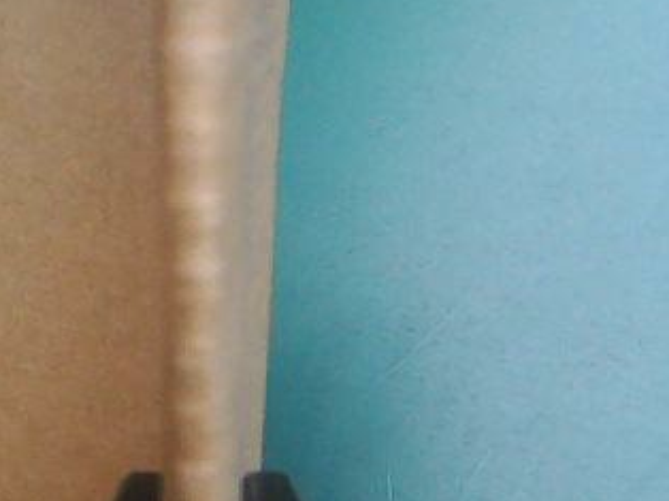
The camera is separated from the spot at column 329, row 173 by 41 centimeters.
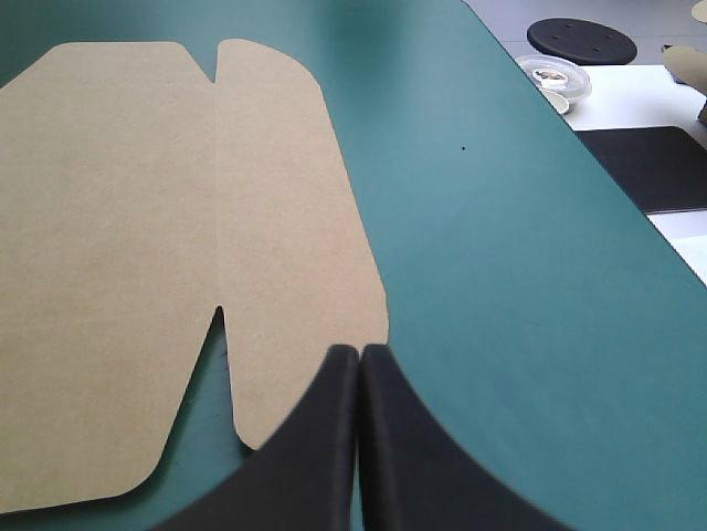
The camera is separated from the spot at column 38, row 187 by 40 centimeters.
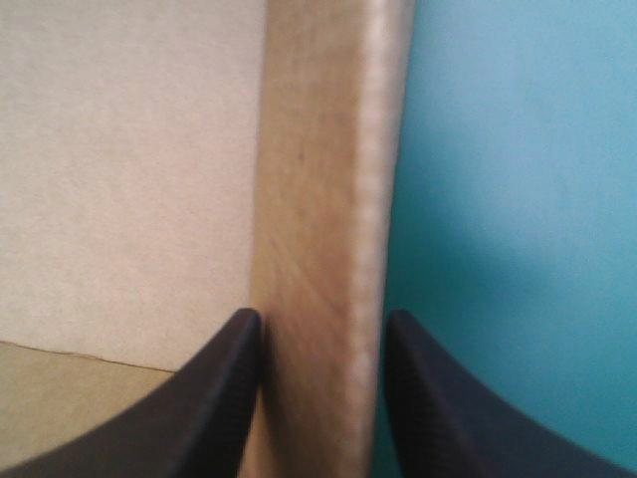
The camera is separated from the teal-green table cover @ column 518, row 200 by 16 centimeters.
